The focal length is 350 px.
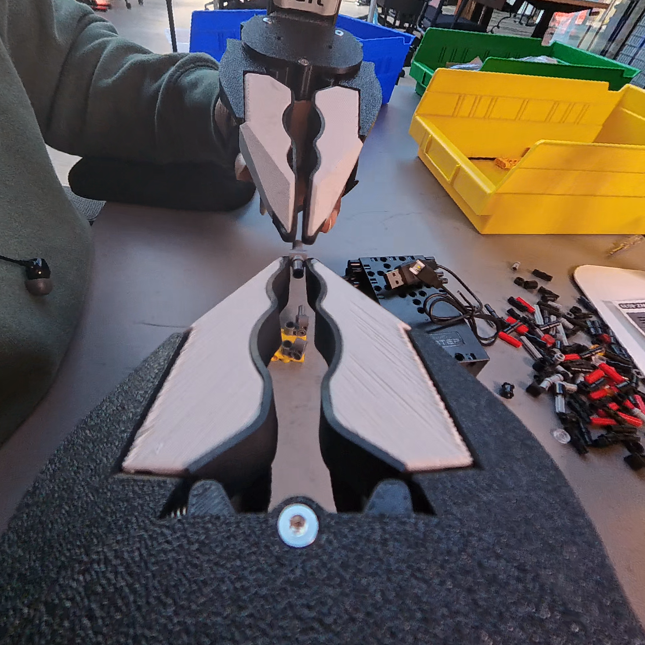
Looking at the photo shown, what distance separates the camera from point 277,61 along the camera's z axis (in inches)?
7.28

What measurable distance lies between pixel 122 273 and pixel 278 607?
0.907ft

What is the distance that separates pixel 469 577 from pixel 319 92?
0.693 feet

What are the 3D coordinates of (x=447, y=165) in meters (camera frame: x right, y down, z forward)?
(0.136, -0.175, 0.386)

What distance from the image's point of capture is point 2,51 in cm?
20.7

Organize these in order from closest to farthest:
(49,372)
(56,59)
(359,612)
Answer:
(359,612)
(49,372)
(56,59)

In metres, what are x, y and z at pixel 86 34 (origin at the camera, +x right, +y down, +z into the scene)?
(-0.206, -0.252, 0.279)

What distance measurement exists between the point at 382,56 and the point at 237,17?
236mm

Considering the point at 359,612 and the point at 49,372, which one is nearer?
the point at 359,612

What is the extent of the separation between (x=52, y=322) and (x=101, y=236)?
0.402 ft

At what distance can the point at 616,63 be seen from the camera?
583 millimetres

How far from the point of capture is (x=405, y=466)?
2.62 inches

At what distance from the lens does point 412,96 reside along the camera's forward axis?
67.0 centimetres

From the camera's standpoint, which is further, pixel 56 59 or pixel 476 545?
pixel 56 59

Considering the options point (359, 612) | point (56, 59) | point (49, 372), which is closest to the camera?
point (359, 612)

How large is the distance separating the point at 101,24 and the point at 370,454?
1.388 feet

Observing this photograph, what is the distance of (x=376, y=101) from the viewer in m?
0.19

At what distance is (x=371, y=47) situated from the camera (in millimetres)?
494

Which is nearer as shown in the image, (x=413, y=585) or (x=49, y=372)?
(x=413, y=585)

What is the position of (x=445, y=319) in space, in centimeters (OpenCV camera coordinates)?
(8.2, -0.4, 24.3)

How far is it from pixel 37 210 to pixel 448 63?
0.75m

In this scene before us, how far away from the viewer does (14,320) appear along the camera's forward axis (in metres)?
0.17

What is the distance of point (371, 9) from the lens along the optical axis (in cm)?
202.9
